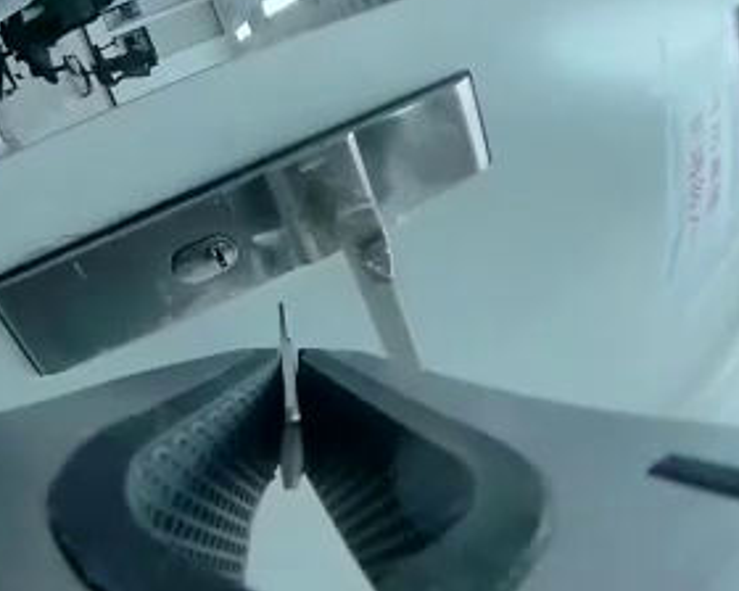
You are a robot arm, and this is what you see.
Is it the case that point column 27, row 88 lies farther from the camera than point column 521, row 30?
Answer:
Yes
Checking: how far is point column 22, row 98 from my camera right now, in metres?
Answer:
2.123 m
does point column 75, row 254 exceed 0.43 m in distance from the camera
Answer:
No
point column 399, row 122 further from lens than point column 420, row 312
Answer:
No
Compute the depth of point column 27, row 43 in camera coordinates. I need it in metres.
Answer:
1.669 m
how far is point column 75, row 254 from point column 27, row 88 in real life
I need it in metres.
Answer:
3.557 m
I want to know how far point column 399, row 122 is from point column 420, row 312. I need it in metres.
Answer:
0.151 m
